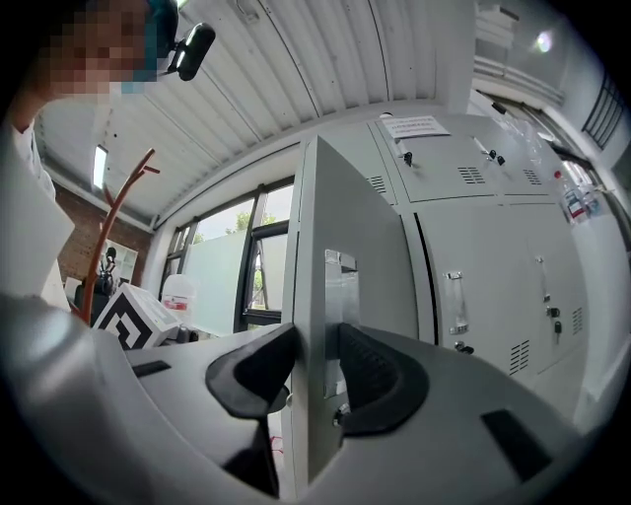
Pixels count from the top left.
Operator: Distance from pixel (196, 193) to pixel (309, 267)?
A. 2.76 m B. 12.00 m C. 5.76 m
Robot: A.
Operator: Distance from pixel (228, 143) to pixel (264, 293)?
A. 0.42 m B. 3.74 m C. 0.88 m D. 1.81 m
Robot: D.
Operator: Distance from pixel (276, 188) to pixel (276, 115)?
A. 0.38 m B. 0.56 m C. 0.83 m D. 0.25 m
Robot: C.
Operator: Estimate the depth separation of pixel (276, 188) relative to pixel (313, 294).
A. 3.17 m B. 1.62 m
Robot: B.
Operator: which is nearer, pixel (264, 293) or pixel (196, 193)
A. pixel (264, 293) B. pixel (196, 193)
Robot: A.
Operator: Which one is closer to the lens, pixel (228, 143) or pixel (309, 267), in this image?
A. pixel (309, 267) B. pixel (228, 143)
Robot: A.
